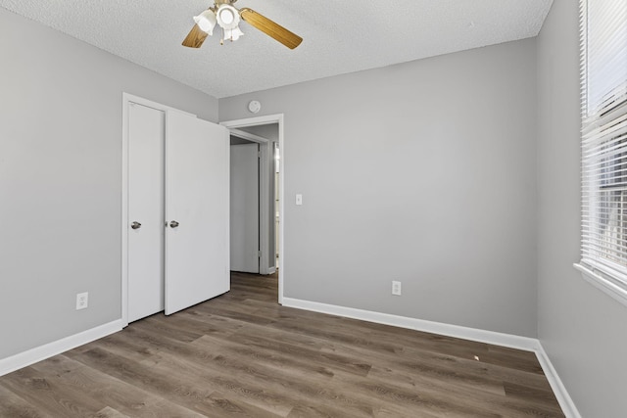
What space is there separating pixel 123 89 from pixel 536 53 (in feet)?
11.6

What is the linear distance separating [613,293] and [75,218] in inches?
132

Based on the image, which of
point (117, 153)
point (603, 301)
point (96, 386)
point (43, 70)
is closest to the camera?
point (603, 301)

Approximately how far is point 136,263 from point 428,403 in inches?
108

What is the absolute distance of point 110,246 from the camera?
8.96 ft

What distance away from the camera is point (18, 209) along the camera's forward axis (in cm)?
215

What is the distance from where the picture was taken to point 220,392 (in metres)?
1.89

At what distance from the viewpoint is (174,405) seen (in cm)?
176

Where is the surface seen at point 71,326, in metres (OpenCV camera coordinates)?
(-1.95, 0.94, 2.45)

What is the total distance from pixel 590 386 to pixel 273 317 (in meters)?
2.41

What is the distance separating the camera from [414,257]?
283 cm

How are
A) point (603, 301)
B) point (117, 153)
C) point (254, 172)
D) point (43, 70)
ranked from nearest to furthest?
1. point (603, 301)
2. point (43, 70)
3. point (117, 153)
4. point (254, 172)

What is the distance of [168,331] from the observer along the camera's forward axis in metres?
2.77

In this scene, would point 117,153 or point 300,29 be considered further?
point 117,153

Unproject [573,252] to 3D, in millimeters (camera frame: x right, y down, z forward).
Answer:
(1425, 236, 1676)

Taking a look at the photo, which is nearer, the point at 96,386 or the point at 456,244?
the point at 96,386

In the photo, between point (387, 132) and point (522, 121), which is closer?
point (522, 121)

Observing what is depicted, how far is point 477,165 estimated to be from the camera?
2588 millimetres

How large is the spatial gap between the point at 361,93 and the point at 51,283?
3.11 meters

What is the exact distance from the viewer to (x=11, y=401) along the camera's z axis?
178cm

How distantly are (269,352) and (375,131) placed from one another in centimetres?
220

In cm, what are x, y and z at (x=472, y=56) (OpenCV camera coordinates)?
(136, -130, 260)

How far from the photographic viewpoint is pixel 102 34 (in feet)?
7.96
